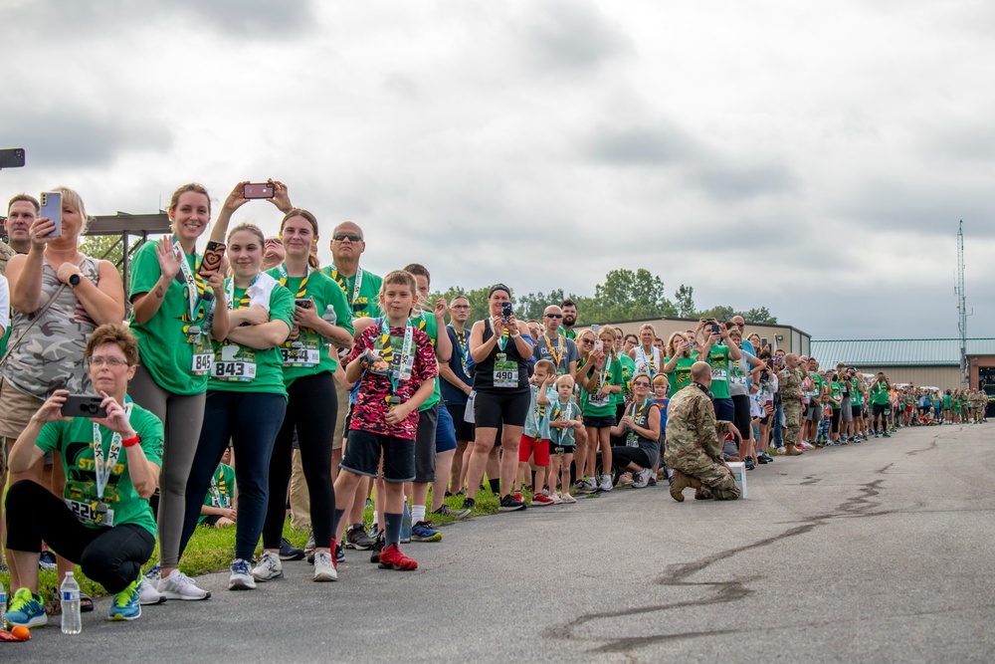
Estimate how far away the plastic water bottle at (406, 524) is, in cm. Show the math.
Opposite edges: (406, 499), (405, 543)
True span ≈ 33.6 cm
Apparent span = √((406 - 405)² + (543 - 499)²) = 44 px
Focal length ≈ 1140 px
Distance from the camera = focal length × true span / apparent span = 1140 × 33.6 / 44 = 870.5 cm
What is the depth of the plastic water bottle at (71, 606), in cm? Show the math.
Opposite edges: (68, 571), (71, 634)
True span ≈ 29.3 cm
Apparent span = √((71 - 68)² + (634 - 571)²) = 63 px
Distance from the camera = focal length × true span / apparent span = 1140 × 29.3 / 63 = 530.2 cm
